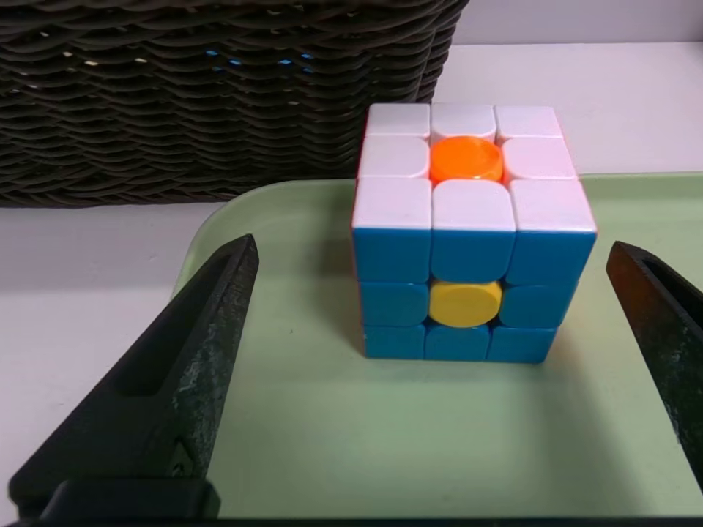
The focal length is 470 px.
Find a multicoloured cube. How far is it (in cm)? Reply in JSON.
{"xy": [475, 231], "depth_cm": 10.6}
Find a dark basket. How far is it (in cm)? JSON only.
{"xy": [111, 101], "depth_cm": 15.2}
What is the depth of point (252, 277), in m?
0.119
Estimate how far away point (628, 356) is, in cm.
14.7
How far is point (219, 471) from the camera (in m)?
0.124
